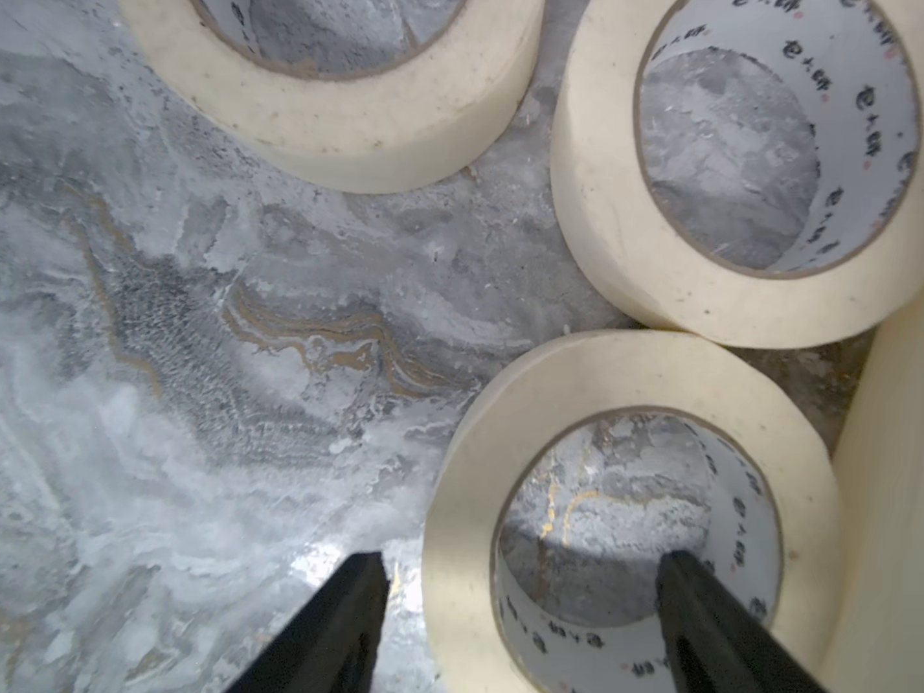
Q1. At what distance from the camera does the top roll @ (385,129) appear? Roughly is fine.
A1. 4 in

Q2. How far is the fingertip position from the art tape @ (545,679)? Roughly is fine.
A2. 2 in

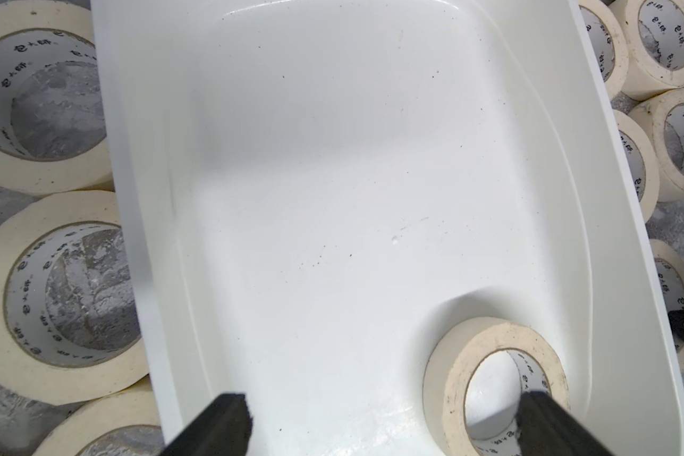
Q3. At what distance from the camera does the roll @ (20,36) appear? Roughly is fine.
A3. 9 in

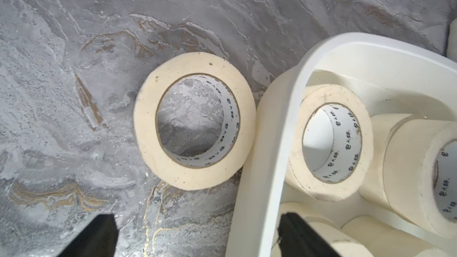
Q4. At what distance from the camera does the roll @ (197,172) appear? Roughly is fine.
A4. 8 in

